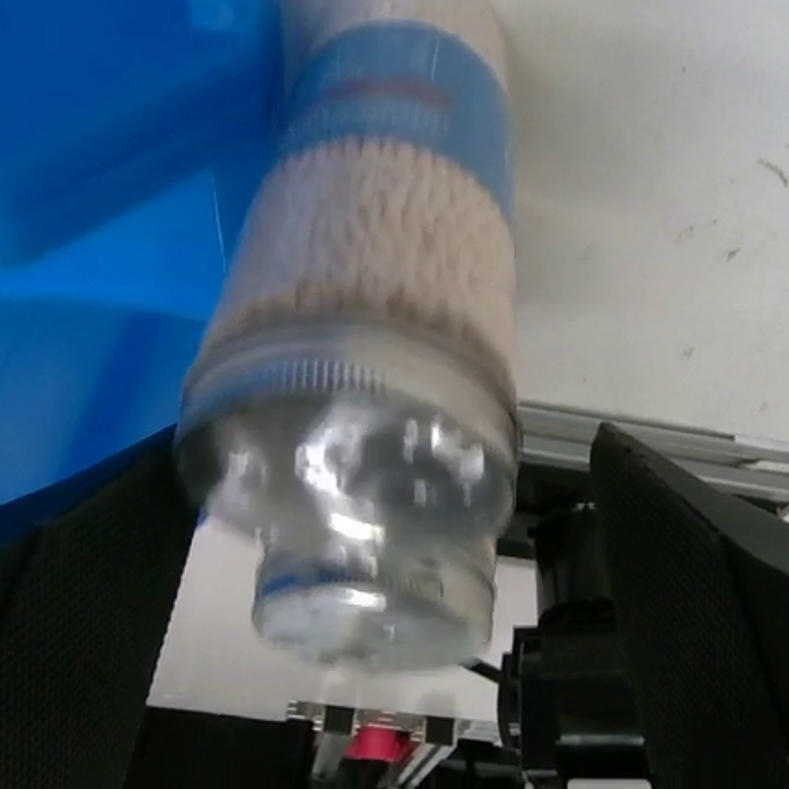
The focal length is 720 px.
What distance is the blue bin at pixel (56,80) from the robot's fingertips?
A) 9.4 cm
B) 4.9 cm
=> A
